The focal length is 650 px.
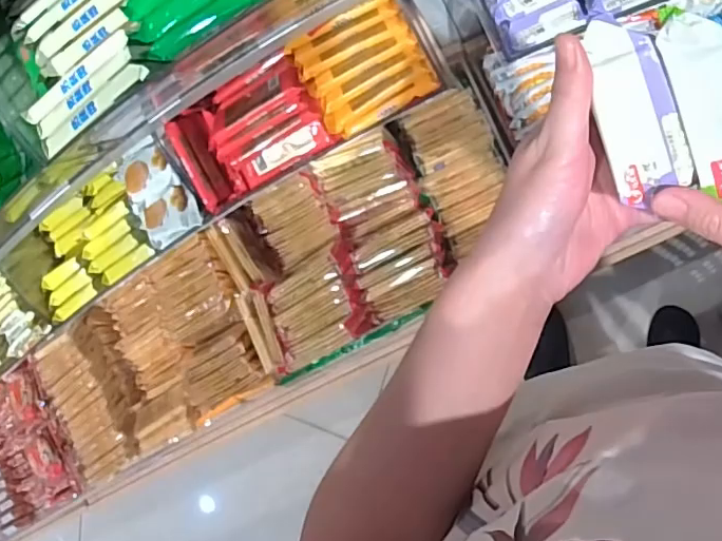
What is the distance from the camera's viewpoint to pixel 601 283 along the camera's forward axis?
1246mm

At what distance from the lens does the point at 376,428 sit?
34.1 centimetres

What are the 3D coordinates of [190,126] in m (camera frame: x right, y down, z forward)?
(-0.203, -0.169, 0.728)

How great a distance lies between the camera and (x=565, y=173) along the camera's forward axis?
29.0cm

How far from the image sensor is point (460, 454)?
32.8cm

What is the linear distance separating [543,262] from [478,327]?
0.045 meters

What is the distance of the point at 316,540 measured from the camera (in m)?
0.352

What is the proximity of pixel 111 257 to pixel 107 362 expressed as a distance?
1.103 ft

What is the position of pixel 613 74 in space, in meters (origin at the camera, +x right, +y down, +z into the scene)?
(0.111, -0.095, 0.277)

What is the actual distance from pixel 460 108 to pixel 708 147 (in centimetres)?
62.9

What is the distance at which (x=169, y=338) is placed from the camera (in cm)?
95.7

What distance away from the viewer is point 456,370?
32.0 cm

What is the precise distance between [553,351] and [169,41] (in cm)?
109.4

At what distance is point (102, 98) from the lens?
0.465 m

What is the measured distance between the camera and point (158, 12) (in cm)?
43.9

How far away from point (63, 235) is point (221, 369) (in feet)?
1.028

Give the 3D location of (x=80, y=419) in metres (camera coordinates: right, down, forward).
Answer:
(-0.491, 0.226, 1.017)
